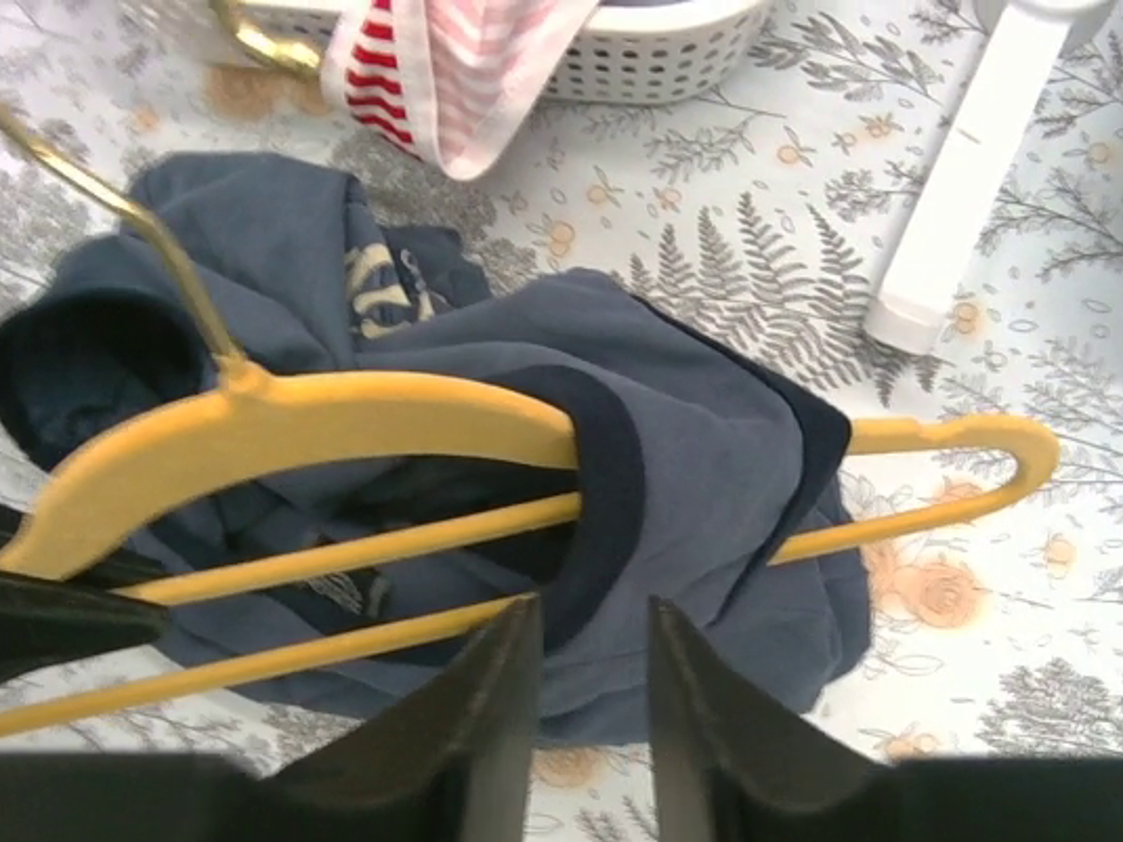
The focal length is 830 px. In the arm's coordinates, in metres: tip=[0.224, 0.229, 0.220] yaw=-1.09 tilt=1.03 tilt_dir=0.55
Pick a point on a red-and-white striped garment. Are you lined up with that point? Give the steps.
Red-and-white striped garment: pixel (446, 74)
Spot straight below the gripper: (648, 632)
Error right in the picture ≈ -0.066 m
Error up in the picture ≈ 0.194 m
Picture right, in the arm's axes = (cos(yaw), sin(yaw)) = (cos(-1.09), sin(-1.09)) = (0.462, -0.887)
Picture up, in the arm's axes = (-sin(yaw), cos(yaw)) = (0.887, 0.462)
Move = error right × picture right + error up × picture up = -0.066 × (0.462, -0.887) + 0.194 × (0.887, 0.462) = (0.142, 0.148) m
New position = tip + move = (0.224, 0.229) + (0.142, 0.148) = (0.366, 0.377) m
Distance to move = √(0.142² + 0.148²) = 0.205 m
Lined up (within 0.02 m)? 0.205 ≥ 0.02, so no
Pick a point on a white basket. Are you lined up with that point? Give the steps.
White basket: pixel (666, 53)
Spot straight below the gripper: (648, 632)
Error right in the picture ≈ 0.011 m
Error up in the picture ≈ 0.225 m
Picture right, in the arm's axes = (cos(yaw), sin(yaw)) = (cos(-1.09), sin(-1.09)) = (0.462, -0.887)
Picture up, in the arm's axes = (-sin(yaw), cos(yaw)) = (0.887, 0.462)
Move = error right × picture right + error up × picture up = 0.011 × (0.462, -0.887) + 0.225 × (0.887, 0.462) = (0.205, 0.094) m
New position = tip + move = (0.224, 0.229) + (0.205, 0.094) = (0.429, 0.323) m
Distance to move = √(0.205² + 0.094²) = 0.226 m
Lined up (within 0.02 m)? 0.226 ≥ 0.02, so no
